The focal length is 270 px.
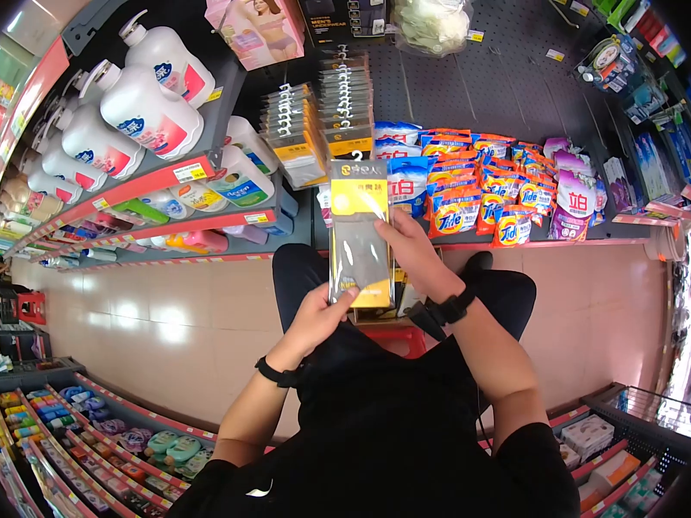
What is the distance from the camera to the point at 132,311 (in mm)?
1349

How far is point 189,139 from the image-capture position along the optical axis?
12.75 inches

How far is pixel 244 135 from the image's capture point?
46.2cm

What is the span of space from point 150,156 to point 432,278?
20.21 inches

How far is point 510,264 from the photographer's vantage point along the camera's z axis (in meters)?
1.10

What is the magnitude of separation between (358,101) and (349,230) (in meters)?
0.27

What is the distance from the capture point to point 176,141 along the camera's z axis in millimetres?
305

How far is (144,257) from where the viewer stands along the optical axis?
1.20m

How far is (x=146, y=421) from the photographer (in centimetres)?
103.9

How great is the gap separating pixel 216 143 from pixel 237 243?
0.70 metres

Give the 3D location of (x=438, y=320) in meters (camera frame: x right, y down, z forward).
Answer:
(0.144, 0.094, 0.384)

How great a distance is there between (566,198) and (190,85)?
1251 millimetres

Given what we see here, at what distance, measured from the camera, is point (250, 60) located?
367 mm

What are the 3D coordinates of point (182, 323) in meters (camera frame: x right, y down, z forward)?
(-1.012, 0.402, 1.399)

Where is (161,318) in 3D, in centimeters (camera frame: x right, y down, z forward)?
(-113.1, 36.9, 131.8)

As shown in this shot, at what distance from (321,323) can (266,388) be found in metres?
0.13

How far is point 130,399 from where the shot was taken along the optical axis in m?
1.01
